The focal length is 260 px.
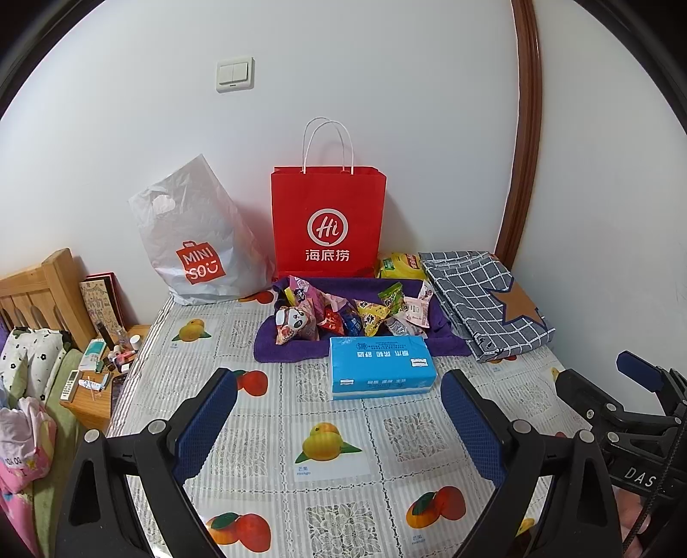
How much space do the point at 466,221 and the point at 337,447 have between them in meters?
0.69

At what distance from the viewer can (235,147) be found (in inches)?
20.21

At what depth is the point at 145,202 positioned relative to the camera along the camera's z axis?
37.8 centimetres

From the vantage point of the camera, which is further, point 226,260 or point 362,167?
point 362,167

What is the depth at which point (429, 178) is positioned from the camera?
0.62m

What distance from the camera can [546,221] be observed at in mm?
559

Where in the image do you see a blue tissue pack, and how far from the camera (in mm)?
(380, 366), 365 mm

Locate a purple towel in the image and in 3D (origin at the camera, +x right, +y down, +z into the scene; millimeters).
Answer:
(283, 348), at (-92, 83, 424)

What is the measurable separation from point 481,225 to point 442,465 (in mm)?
694

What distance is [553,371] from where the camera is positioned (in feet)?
1.34

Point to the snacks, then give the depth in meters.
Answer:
(343, 313), 0.482 meters

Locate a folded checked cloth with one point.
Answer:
(480, 304)

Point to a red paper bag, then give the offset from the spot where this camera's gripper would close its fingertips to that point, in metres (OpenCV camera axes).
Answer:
(327,223), offset (-0.023, -0.189, 0.404)

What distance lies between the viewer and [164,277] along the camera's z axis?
0.50 m

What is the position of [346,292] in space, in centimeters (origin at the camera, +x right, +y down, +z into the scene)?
(1.8, -1.3, 60.2)

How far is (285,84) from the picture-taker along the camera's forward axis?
44.4 cm

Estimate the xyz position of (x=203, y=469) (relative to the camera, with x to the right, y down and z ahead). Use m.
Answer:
(-0.179, 0.227, 0.261)

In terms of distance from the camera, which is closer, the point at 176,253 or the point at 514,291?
the point at 176,253

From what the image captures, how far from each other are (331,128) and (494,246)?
630 millimetres

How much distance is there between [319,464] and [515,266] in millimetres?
807

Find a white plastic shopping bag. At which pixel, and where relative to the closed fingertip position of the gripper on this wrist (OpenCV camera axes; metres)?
[198, 240], offset (-0.273, -0.147, 0.321)

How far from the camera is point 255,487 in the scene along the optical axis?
0.835ft

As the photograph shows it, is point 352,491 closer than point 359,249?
Yes
